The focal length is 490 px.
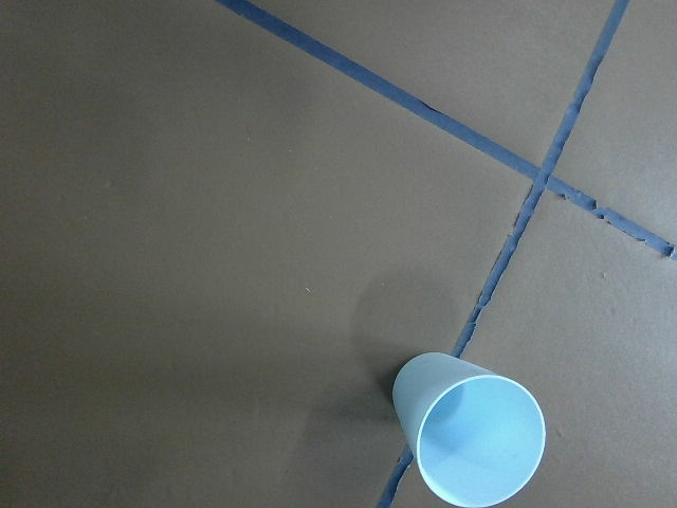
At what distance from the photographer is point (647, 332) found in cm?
38.4

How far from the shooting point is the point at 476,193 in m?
0.349

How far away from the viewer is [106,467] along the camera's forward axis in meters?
0.320

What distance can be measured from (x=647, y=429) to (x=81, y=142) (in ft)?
1.524

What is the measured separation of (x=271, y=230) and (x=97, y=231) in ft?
0.352

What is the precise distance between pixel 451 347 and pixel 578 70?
0.220 metres

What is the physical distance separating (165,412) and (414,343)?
175 mm

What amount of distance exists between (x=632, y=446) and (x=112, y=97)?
0.457 m

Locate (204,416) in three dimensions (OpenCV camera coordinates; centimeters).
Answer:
(-9.0, 10.7, 32.9)

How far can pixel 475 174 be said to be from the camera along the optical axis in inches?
13.66

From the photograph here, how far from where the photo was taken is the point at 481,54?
1.114ft

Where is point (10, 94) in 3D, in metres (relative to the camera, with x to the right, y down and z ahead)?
(-0.196, -0.096, 0.291)

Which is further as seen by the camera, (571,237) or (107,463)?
(571,237)

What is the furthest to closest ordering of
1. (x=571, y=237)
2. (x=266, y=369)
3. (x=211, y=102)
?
(x=571, y=237) > (x=266, y=369) > (x=211, y=102)

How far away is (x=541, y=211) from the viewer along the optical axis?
1.177ft

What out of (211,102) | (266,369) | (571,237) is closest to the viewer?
(211,102)

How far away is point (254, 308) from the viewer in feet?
1.078

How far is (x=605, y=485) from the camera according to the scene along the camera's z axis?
39.1 cm

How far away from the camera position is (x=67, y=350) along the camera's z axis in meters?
0.310

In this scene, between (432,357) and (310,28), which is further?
(432,357)

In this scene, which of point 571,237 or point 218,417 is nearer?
point 218,417

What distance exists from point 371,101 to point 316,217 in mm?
86

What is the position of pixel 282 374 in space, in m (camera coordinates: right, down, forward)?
(-0.038, 0.080, 0.336)
